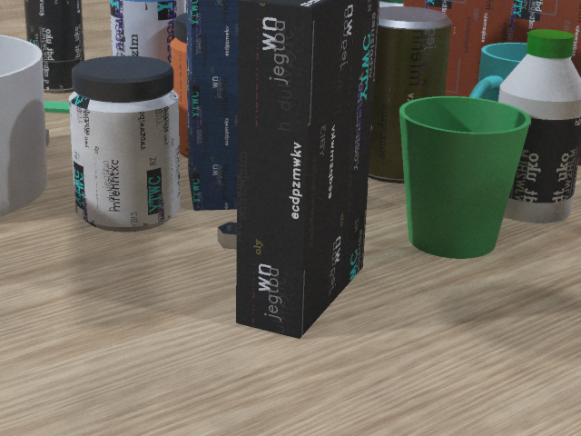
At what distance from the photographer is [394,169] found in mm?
730

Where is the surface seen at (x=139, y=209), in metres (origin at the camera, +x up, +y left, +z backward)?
(0.006, 0.097, -0.630)

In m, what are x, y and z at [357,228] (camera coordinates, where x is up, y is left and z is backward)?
(-0.006, -0.039, -0.574)

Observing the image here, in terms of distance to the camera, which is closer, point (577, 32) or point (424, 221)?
point (424, 221)

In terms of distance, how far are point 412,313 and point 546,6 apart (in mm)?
333

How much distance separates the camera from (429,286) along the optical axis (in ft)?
1.901

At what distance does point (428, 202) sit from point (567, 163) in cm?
12.0

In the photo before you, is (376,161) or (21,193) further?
(376,161)

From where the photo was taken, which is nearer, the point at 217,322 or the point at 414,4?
the point at 217,322

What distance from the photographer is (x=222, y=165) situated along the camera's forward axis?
667 millimetres

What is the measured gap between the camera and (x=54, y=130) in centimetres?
83.3

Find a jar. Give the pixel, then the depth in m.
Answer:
(124, 143), 0.610 m

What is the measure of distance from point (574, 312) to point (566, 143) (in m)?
0.145

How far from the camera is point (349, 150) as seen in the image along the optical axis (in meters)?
0.536

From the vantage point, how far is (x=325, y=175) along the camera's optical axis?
507 millimetres

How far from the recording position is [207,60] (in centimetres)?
63.7

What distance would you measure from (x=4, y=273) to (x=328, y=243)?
0.197 metres

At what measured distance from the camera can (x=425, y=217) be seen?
61.2 centimetres
